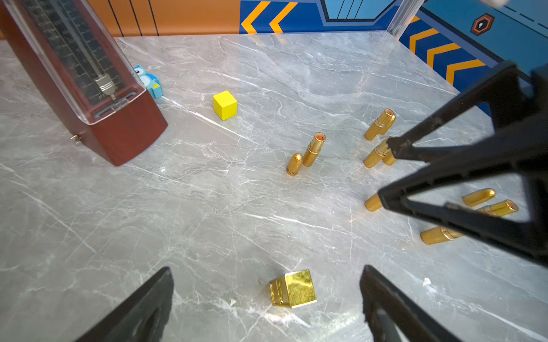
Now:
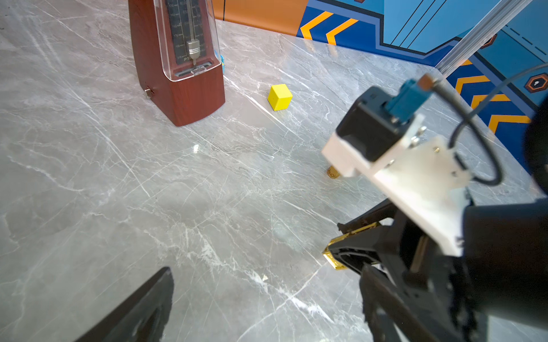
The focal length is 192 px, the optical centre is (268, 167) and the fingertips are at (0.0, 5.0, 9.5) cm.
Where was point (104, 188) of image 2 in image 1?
[42, 257]
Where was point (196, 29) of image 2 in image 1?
[102, 63]
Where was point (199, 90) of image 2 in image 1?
[129, 123]
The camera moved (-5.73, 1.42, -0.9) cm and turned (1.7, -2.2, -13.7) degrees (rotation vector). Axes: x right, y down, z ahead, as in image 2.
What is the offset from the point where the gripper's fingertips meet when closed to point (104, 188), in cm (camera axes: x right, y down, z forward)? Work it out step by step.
In image 1: (42, 257)
Lens distortion: small
With the camera's turn undone = (42, 257) rotated by (-1.7, 2.2, 13.7) degrees = (42, 206)
Shift in x = 42 - 104 = -62 px
Pixels from centre = 42 - 268 = -226 px
Depth = (focal length * move right - pixels from centre * move ahead) / shift = (192 * (-5.73) - (-226) * (-0.9)) / (-62) = (-1100.16 - 203.4) / (-62) = -1303.56 / (-62) = 21.0 cm
Right of the camera: about -17.8 cm
Down from the camera: about 2.2 cm
From the fingertips = (right, down, depth) - fingertips = (-17.8, 2.2, 21.0) - (0.0, 5.0, 9.5) = (-17.8, -2.8, 11.5) cm
Between the fingers? no
